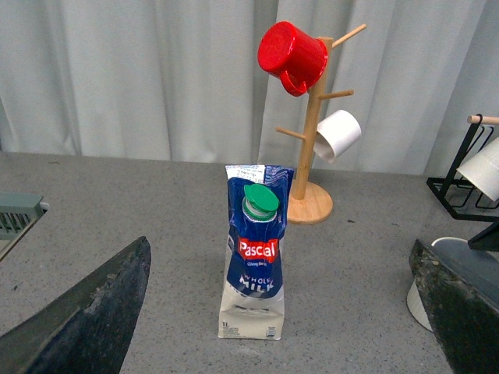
My fingers vs the red mug @ [291, 56]: how far apart, left to right? (in cm)
4.3 to the right

Lateral offset, tool tip to the cup @ [338, 132]? (in cm)
13.7 to the right

How far is the red mug @ [291, 56] in front of your fingers, counting only the gripper's forward direction? (in cm)
33.7

In the wrist image, what vertical offset does the red mug @ [291, 56] have from the end effector's pointing axis? (in cm)
2.0 up

